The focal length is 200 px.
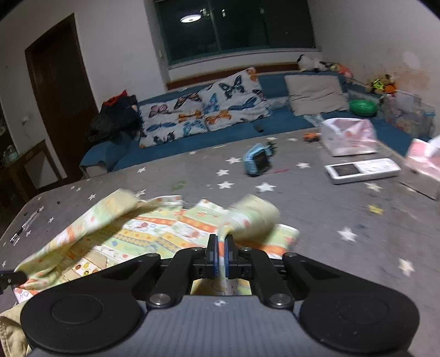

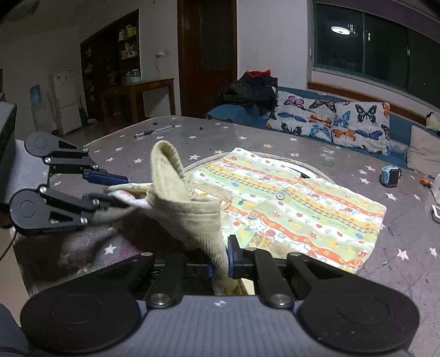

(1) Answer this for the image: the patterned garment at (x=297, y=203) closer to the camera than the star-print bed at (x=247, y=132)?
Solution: yes
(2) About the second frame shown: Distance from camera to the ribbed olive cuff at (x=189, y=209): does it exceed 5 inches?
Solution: no
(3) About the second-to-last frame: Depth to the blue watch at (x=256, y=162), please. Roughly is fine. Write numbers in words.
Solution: fourteen inches
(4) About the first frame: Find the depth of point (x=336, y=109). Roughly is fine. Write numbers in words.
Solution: sixty-one inches
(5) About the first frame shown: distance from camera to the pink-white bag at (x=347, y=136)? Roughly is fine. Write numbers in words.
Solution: fourteen inches
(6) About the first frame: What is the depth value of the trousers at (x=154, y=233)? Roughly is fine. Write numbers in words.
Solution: eleven inches
